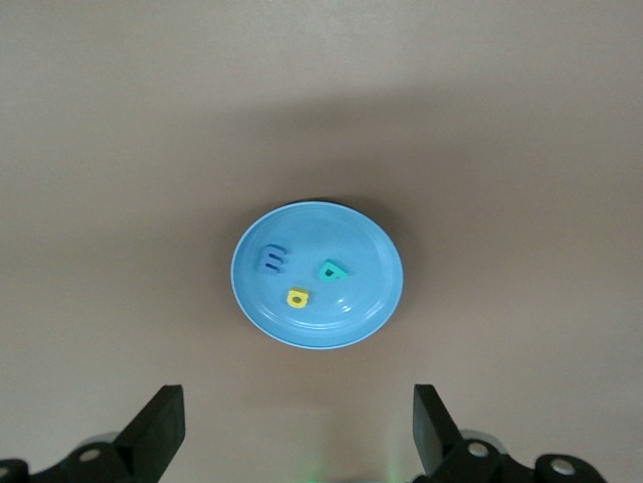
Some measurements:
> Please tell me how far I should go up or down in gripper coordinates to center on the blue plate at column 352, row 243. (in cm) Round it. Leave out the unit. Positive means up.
4
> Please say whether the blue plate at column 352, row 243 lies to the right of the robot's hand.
yes
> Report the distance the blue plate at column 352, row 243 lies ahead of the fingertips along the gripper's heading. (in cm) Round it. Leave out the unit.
29
